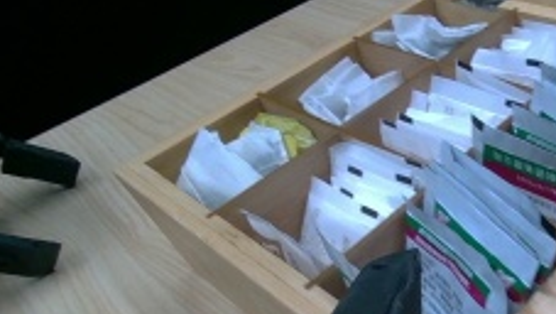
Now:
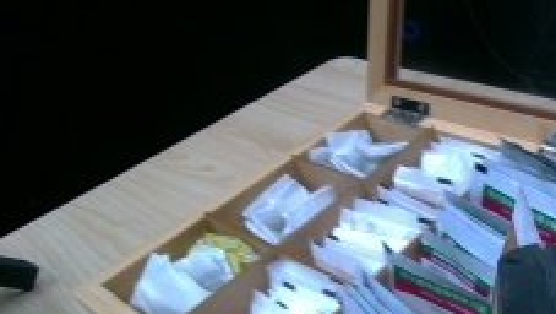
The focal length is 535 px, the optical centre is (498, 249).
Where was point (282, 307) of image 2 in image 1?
[347, 196]
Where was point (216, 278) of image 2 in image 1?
[271, 163]
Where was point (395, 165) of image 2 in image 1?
[473, 48]
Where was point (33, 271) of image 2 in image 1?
[74, 165]
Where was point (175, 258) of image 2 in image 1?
[225, 140]
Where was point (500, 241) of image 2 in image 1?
out of view
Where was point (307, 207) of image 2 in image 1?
[371, 91]
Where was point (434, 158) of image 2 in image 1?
[518, 43]
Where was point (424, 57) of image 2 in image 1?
out of view
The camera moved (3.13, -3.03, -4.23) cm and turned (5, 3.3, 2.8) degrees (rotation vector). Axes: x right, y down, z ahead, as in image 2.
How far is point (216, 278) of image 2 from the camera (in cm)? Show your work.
In image 1: (271, 163)
Lens distortion: small
Without the rotation = (271, 163) rotated by (-5, -3.3, -2.8) degrees = (233, 221)
Shift in y = 221 - 278 = -57 px
Pixels from centre = 221 - 249 = -28 px
Depth = (focal length * move down - pixels from centre * move ahead) / shift = (535 * (-3.03) - (-28) * (-4.23)) / (-57) = (-1621.05 - 118.44) / (-57) = -1739.49 / (-57) = 30.5 cm
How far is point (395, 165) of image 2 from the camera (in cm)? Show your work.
In image 1: (473, 48)
Lens distortion: small
Without the rotation = (473, 48) rotated by (-5, -3.3, -2.8) degrees = (435, 101)
Shift in y = 101 - 165 = -64 px
Pixels from centre = 101 - 249 = -148 px
Depth = (focal length * move down - pixels from centre * move ahead) / shift = (535 * (-3.03) - (-148) * (-4.23)) / (-64) = (-1621.05 - 626.04) / (-64) = -2247.09 / (-64) = 35.1 cm
